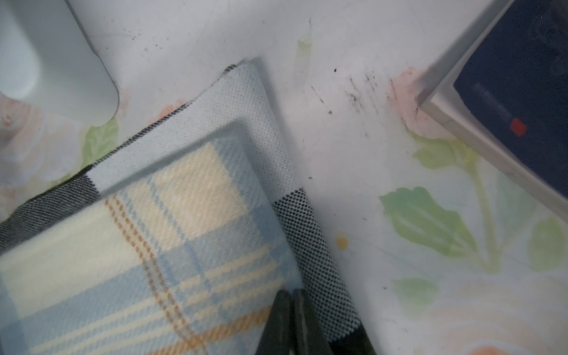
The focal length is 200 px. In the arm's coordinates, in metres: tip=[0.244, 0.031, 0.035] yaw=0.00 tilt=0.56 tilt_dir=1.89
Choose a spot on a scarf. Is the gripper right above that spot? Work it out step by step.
Scarf: at (153, 245)
Spot straight below the gripper: (296, 276)
Offset right in the image ≈ -0.067 m
Offset up in the image ≈ 0.022 m
Image right, in the arm's axes = (cos(yaw), sin(yaw)) = (cos(0.00), sin(0.00)) = (1.000, 0.000)
Image up, in the arm's axes = (-sin(yaw), cos(yaw)) = (0.000, 1.000)
Move = offset right × image right + offset up × image up = -0.067 × (1.000, 0.000) + 0.022 × (0.000, 1.000) = (-0.067, 0.022) m
Goal = tip + move = (0.244, 0.031) + (-0.067, 0.022) = (0.177, 0.053) m
Distance to move = √((-0.067)² + 0.022²) = 0.071 m
Lined up (within 0.02 m)? 0.071 ≥ 0.02, so no
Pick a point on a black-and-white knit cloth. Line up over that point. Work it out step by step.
Black-and-white knit cloth: at (313, 245)
Spot straight below the gripper: (296, 276)
Offset right in the image ≈ 0.011 m
Offset up in the image ≈ 0.021 m
Image right, in the arm's axes = (cos(yaw), sin(yaw)) = (cos(0.00), sin(0.00)) = (1.000, 0.000)
Image up, in the arm's axes = (-sin(yaw), cos(yaw)) = (0.000, 1.000)
Move = offset right × image right + offset up × image up = 0.011 × (1.000, 0.000) + 0.021 × (0.000, 1.000) = (0.011, 0.021) m
Goal = tip + move = (0.244, 0.031) + (0.011, 0.021) = (0.255, 0.052) m
Distance to move = √(0.011² + 0.021²) = 0.024 m
Lined up before the move (within 0.02 m)? 0.024 ≥ 0.02, so no
